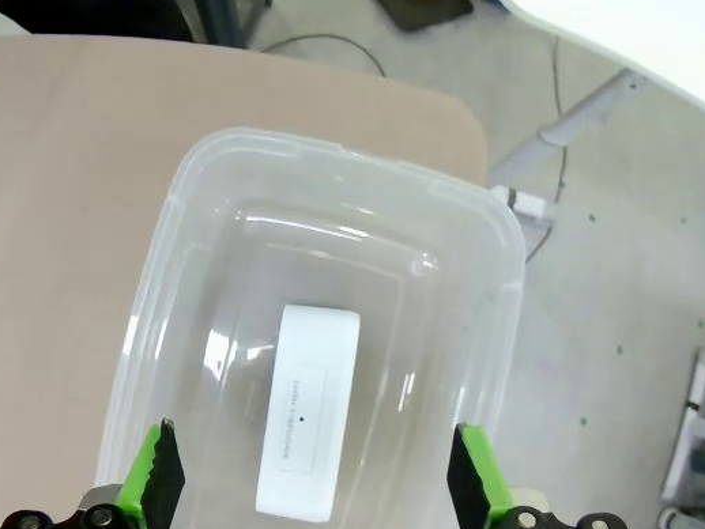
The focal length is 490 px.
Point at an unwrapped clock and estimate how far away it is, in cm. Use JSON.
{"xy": [308, 412], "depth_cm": 27.9}
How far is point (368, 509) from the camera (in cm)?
35.5
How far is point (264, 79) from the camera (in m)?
0.38
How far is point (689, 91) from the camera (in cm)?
39.7
